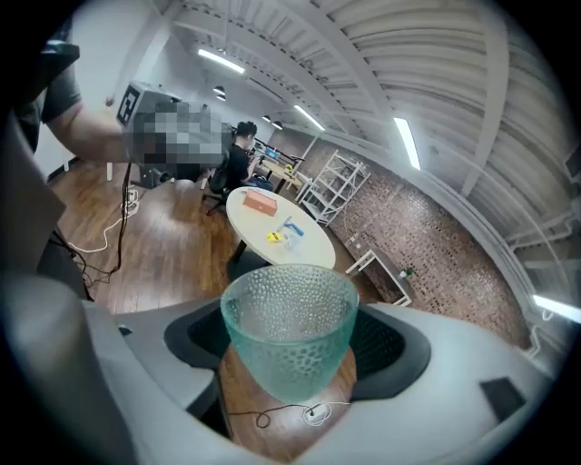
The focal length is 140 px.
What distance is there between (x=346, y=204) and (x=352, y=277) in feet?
6.512

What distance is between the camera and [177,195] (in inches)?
61.77

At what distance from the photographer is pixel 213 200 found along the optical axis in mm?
1910

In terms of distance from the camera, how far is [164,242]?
1050 millimetres

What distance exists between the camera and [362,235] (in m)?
3.241

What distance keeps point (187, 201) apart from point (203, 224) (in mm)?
520

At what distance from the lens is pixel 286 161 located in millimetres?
5486

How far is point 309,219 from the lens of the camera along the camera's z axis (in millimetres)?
1330

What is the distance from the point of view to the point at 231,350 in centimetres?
76.6

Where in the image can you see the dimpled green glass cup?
[289,319]

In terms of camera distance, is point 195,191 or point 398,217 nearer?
point 195,191

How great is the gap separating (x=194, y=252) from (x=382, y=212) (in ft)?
12.050

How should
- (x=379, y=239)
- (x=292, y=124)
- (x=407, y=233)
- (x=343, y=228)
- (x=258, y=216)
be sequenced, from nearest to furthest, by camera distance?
(x=258, y=216)
(x=407, y=233)
(x=379, y=239)
(x=343, y=228)
(x=292, y=124)

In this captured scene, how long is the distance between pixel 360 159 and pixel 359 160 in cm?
6.2

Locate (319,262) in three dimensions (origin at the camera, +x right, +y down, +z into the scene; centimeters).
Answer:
(18.4, 21.9, 87.6)

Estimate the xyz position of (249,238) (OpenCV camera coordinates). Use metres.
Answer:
(-0.214, 0.044, 0.678)

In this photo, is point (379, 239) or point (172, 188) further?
point (379, 239)

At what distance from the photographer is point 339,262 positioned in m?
2.850
